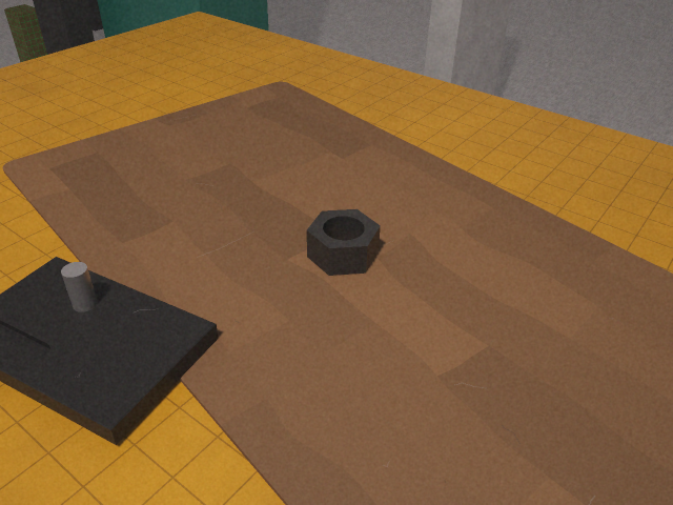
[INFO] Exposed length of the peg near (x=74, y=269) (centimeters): 2
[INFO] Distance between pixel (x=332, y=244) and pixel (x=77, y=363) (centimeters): 15
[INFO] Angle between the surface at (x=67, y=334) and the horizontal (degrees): 0
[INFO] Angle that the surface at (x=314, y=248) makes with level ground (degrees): 90
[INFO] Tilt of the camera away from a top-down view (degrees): 52
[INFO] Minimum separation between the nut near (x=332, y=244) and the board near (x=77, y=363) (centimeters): 8
